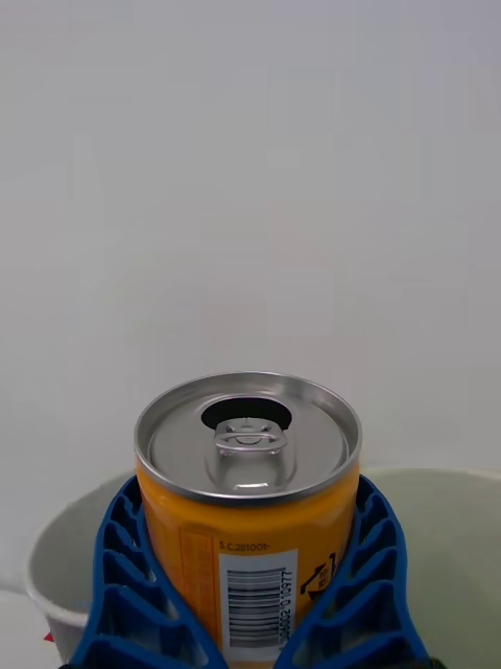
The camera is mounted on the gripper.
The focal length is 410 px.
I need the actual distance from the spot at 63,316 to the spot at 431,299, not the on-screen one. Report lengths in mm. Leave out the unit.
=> 359
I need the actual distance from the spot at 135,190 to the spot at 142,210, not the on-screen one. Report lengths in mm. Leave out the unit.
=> 19
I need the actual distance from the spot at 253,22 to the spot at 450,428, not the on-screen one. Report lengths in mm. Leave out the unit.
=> 358
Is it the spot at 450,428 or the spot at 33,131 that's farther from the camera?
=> spot at 33,131
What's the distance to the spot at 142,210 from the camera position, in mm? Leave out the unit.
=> 382
